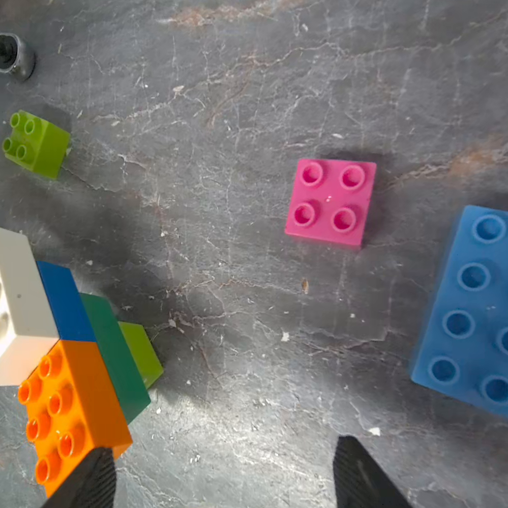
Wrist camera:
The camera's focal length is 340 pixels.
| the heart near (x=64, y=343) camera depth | 142 mm |
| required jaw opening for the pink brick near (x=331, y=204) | 32 mm |
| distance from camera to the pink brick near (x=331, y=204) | 143 mm |
